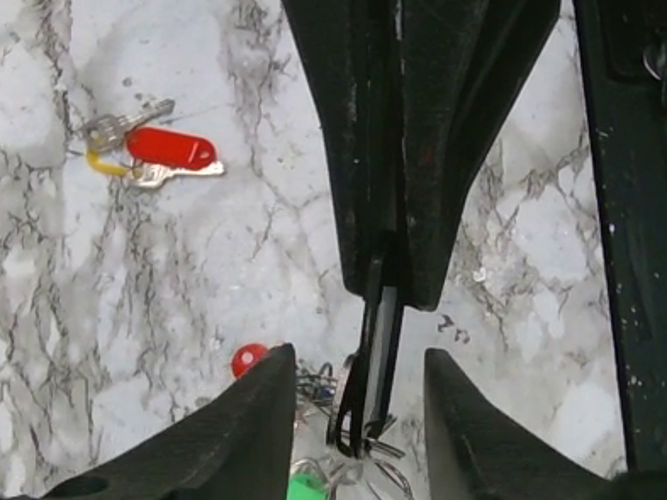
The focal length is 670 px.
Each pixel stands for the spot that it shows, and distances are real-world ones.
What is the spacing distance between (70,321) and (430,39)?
11.77 inches

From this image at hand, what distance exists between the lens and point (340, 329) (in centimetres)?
35.4

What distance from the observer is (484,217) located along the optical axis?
0.374 meters

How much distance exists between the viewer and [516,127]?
15.44 inches

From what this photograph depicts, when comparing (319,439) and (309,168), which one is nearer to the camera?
(319,439)

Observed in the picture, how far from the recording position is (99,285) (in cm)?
36.2

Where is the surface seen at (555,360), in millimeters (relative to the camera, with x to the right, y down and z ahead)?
(120, 59, 348)

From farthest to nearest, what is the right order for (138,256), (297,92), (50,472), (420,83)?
(297,92)
(138,256)
(50,472)
(420,83)

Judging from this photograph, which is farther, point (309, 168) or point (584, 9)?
point (584, 9)

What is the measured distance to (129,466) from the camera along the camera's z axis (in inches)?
3.31

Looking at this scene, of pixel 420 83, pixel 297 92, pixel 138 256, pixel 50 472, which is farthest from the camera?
pixel 297 92

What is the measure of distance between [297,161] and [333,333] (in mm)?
101

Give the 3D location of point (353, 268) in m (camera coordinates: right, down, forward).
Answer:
(0.004, 0.004, 0.139)

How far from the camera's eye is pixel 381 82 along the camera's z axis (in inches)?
4.75

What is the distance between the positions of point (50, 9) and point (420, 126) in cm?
37.2

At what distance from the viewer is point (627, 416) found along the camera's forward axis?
0.338 meters

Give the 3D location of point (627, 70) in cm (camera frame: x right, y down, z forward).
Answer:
(18.1, -11.1, 39.9)

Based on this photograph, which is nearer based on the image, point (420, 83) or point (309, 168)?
point (420, 83)

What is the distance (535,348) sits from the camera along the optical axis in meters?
0.350

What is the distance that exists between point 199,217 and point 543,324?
0.649ft

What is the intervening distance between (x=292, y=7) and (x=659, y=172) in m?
0.336

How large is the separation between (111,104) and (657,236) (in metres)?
0.324

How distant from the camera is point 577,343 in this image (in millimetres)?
351
